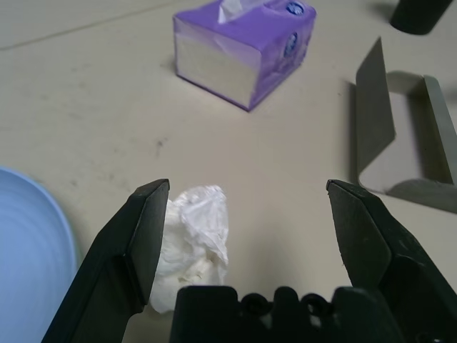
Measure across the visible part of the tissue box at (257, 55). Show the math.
True size ≈ 14.6 cm
Opposite edges: (176, 55), (305, 55)
Size in pixels = 305 − 176 = 129 px
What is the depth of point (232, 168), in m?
0.231
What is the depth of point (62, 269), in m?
0.156
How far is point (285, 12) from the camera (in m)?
0.274
